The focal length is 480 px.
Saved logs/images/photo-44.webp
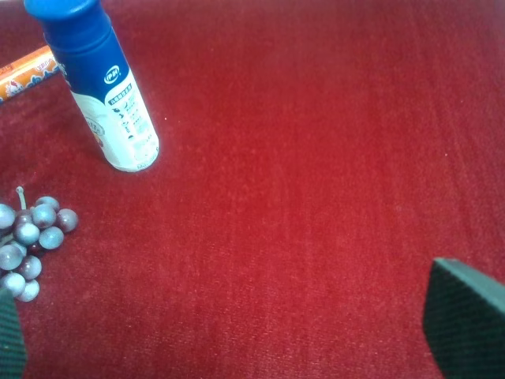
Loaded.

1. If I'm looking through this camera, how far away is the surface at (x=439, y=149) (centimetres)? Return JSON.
{"estimate_cm": 45.2}
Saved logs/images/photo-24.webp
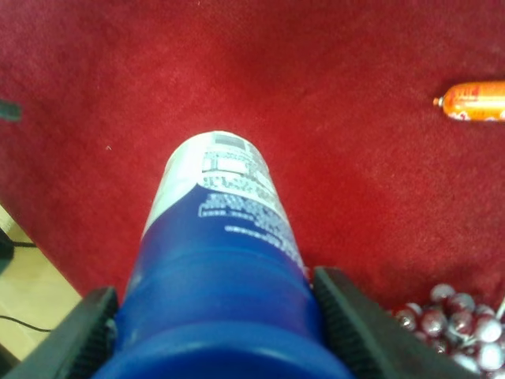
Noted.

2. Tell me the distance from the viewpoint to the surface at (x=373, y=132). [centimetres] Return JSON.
{"estimate_cm": 41.5}
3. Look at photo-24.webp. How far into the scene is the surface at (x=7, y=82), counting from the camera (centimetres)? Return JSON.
{"estimate_cm": 54.3}
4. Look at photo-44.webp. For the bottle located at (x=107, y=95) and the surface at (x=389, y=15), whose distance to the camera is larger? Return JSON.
{"estimate": "surface at (x=389, y=15)"}
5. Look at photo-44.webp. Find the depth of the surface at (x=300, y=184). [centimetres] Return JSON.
{"estimate_cm": 43.8}
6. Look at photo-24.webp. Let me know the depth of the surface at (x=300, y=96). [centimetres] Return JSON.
{"estimate_cm": 43.8}
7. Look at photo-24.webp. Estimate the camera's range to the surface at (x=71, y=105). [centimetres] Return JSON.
{"estimate_cm": 51.3}
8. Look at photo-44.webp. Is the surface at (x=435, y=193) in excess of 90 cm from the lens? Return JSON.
{"estimate": false}
